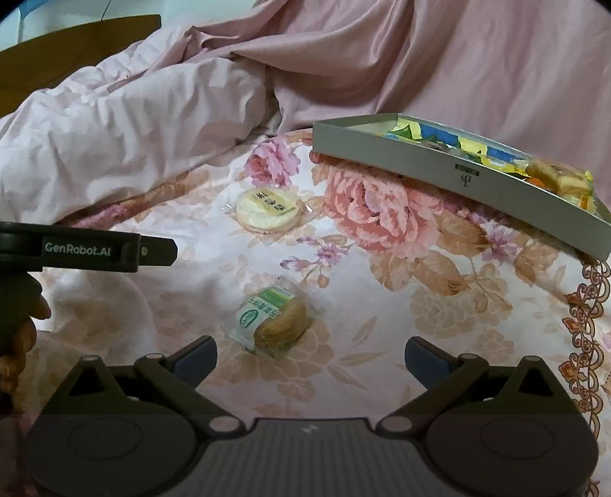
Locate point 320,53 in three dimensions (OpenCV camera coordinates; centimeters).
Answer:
(2.3, -31.8, 40.2)

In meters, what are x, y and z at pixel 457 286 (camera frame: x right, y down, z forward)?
(0.138, 0.033, 0.240)

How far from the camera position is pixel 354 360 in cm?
18.6

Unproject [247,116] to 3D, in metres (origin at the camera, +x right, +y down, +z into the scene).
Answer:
(-0.099, -0.227, 0.461)

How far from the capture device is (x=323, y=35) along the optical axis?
1.255ft

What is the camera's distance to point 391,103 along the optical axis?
1.669ft

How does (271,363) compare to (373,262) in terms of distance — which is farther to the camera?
(373,262)

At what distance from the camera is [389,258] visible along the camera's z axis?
275 mm

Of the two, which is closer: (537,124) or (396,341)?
(396,341)

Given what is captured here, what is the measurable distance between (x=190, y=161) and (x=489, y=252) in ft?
1.316

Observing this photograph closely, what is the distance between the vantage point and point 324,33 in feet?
1.257

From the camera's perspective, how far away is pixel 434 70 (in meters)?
0.483

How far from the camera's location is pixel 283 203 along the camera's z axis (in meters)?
0.328

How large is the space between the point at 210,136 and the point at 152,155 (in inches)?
3.92

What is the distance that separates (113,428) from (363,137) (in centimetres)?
30.5

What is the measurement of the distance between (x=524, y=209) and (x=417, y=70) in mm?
422

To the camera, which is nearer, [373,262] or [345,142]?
[373,262]

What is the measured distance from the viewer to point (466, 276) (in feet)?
0.812

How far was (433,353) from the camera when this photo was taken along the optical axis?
94 millimetres

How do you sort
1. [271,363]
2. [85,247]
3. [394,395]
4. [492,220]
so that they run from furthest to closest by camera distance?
1. [492,220]
2. [271,363]
3. [394,395]
4. [85,247]

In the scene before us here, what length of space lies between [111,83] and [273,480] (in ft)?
2.455

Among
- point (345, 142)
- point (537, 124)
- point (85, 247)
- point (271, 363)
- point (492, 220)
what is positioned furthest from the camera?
point (537, 124)

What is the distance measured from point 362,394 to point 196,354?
0.376ft
